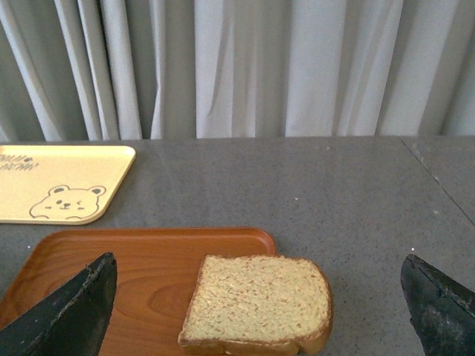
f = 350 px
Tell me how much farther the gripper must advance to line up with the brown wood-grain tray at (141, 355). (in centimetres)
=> Around 12.4cm forward.
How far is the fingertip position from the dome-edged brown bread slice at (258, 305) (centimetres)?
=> About 25.6cm straight-line.
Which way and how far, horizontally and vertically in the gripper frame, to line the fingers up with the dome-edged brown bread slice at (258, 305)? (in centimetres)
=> The sideways and vertical offset from the gripper's axis to the dome-edged brown bread slice at (258, 305) is 1.9cm right and 20.1cm down.
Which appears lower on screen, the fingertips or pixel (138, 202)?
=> The fingertips are lower in the photo.
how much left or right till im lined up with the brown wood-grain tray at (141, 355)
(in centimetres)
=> 9.3cm left to line up with the brown wood-grain tray at (141, 355).
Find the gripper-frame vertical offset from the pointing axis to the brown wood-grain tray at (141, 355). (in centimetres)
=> Go 23.1cm down.
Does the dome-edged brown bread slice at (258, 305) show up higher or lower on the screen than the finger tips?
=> In the photo, the dome-edged brown bread slice at (258, 305) appears lower than the finger tips.
